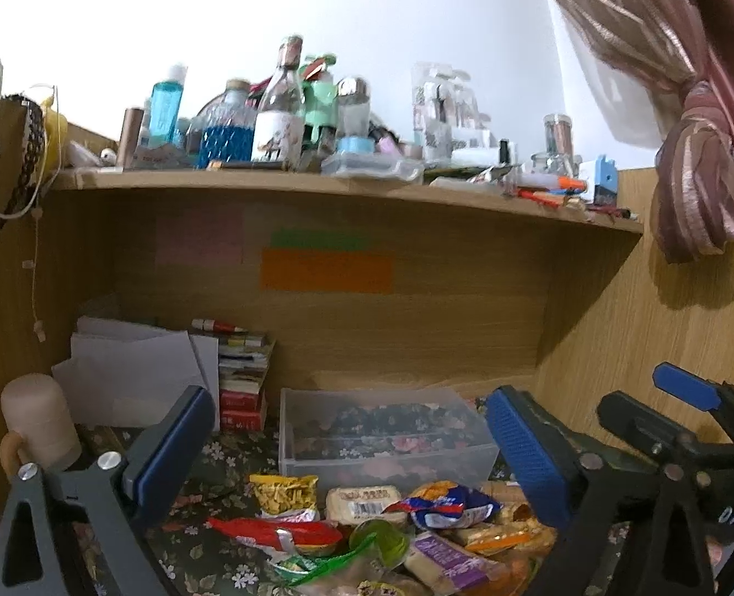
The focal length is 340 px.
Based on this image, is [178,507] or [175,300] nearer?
[178,507]

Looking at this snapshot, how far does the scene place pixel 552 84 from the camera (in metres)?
0.525

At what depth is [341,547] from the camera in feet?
0.736

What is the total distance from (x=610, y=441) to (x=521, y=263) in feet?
1.149

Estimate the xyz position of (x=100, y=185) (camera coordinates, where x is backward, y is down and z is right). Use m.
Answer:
(-0.239, -0.109, -0.257)

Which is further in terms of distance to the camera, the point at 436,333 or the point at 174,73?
the point at 436,333

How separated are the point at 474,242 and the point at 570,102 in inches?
15.51

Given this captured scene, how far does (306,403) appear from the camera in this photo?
44.8 cm

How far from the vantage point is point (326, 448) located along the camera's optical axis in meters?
0.432

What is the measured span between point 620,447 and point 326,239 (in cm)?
57.3

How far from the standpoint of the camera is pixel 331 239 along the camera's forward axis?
1.654 ft

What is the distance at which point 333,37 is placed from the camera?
1.469ft

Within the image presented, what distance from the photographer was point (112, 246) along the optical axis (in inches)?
16.95

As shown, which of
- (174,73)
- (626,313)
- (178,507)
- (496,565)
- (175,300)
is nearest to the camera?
(496,565)

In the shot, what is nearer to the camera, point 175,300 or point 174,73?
point 174,73

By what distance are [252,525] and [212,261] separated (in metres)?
0.396

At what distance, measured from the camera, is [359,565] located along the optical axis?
0.197m

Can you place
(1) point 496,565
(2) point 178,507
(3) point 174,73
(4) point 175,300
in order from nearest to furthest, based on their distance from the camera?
1. (1) point 496,565
2. (2) point 178,507
3. (3) point 174,73
4. (4) point 175,300

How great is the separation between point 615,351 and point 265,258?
56.0 centimetres

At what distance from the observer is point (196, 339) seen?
1.245 ft

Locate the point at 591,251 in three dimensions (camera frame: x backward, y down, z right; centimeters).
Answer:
(-47.5, -7.6, 37.8)

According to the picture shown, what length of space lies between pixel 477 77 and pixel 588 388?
0.577 m

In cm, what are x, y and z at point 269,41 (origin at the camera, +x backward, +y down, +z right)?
(-43.0, -42.9, -15.7)
